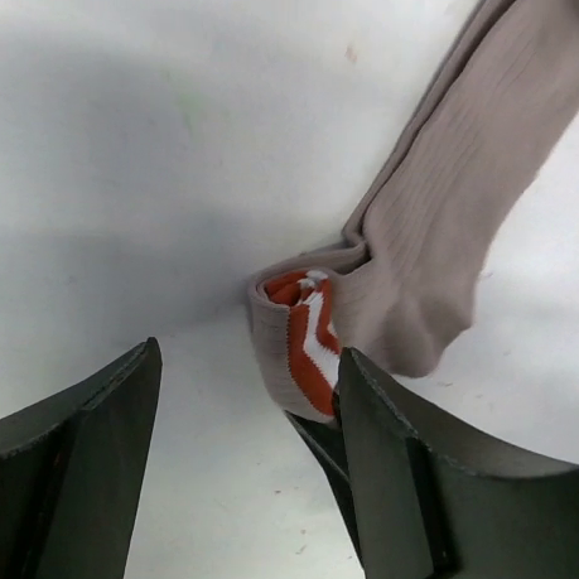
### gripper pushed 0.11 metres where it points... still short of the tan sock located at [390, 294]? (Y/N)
N

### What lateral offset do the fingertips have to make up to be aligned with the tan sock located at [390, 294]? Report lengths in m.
0.060 metres right.

